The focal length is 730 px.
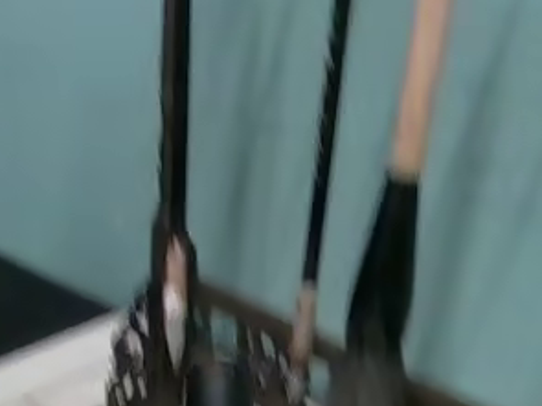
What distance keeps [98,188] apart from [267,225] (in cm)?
17.4

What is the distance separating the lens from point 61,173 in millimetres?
617

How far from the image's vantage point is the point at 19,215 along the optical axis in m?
0.671

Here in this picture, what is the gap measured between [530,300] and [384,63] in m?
0.149

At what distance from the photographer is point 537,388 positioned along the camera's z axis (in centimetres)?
39.8

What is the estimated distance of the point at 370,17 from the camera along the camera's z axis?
16.45 inches

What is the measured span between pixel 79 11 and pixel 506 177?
1.130ft

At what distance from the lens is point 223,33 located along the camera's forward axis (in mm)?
482

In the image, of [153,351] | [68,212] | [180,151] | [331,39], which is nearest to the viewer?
[331,39]

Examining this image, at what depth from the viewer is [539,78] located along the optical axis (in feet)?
1.220

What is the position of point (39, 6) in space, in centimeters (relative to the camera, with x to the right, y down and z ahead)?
(-18.7, -15.8, 58.8)

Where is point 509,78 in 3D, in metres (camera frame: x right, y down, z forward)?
(0.116, -0.060, 0.380)

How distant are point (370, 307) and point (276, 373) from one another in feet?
0.310

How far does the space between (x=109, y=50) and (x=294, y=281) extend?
226 mm

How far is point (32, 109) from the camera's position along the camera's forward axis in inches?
24.54

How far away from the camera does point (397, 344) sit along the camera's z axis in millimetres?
298

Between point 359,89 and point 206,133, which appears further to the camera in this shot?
point 206,133

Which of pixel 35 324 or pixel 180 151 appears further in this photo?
pixel 35 324

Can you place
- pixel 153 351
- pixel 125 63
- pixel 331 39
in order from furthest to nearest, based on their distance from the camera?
pixel 125 63
pixel 153 351
pixel 331 39

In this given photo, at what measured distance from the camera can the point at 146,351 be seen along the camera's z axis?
0.406m

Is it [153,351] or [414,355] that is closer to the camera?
[153,351]

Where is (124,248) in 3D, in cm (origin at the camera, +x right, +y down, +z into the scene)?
(-12.1, 3.8, 58.9)

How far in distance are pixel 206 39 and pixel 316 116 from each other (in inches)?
3.87
